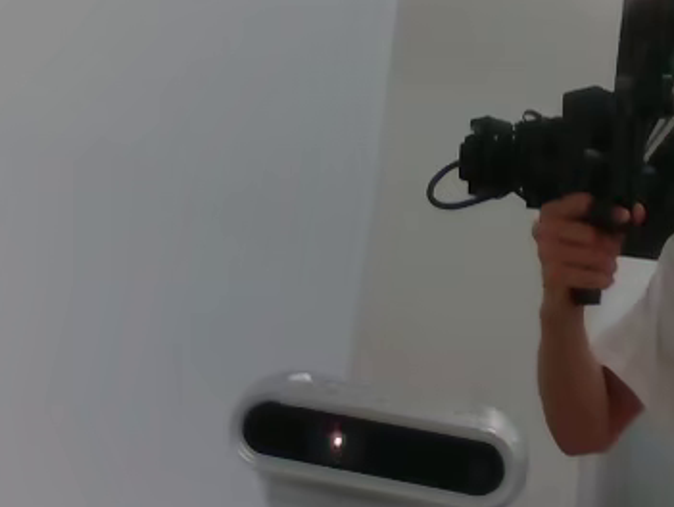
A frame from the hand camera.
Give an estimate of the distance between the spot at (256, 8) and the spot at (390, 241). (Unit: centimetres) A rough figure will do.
About 99 centimetres.

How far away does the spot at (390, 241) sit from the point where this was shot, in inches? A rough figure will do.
About 74 inches.

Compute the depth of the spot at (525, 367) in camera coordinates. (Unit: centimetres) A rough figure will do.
About 179 centimetres.

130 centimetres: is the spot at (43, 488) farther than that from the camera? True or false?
False.

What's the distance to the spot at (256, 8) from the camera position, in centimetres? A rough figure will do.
About 91 centimetres.

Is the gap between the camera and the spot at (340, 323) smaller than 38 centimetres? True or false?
False.

